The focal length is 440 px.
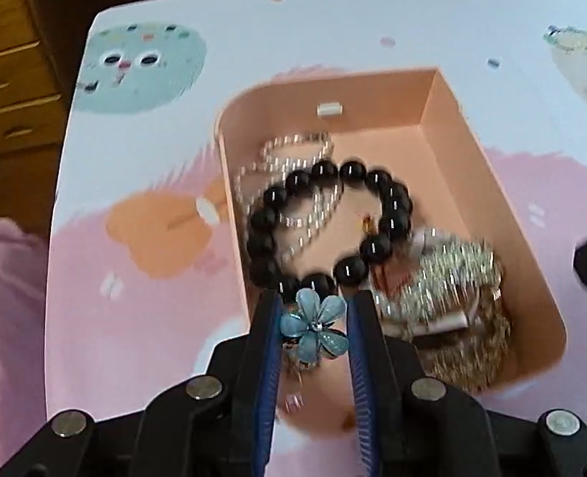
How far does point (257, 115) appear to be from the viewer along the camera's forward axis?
0.238 m

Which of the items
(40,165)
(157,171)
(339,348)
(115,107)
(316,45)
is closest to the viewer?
(339,348)

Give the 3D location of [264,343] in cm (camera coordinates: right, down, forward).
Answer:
(-0.6, 2.3, 9.4)

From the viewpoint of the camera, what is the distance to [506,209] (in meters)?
0.192

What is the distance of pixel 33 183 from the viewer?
1.015 metres

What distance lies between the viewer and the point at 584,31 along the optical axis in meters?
0.359

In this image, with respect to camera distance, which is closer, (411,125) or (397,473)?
(397,473)

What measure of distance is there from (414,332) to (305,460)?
0.246 ft

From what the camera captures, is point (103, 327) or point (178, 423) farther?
point (103, 327)

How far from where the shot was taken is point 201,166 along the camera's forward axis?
260 mm

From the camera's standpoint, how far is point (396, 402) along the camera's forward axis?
7.5cm

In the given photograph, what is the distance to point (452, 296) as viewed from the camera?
0.177 meters

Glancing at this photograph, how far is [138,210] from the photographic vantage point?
0.243m

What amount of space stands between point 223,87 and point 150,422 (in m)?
0.266

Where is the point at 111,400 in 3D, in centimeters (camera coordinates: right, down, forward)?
(-8.7, 7.9, 19.0)

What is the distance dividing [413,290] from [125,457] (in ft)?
0.434

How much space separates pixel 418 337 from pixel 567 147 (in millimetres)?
205

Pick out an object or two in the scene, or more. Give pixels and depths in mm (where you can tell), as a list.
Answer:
- pink box (482, 167): 207 mm
- blue flower brooch (315, 330): 126 mm
- black bead bracelet (385, 185)
